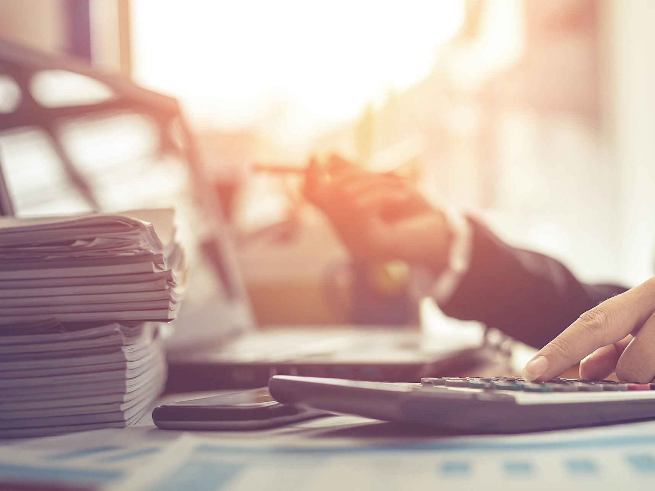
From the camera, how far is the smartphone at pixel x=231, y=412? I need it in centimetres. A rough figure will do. 32 centimetres
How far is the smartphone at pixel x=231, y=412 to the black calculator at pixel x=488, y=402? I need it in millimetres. 117 millimetres
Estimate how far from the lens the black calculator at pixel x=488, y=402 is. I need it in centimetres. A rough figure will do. 30 centimetres
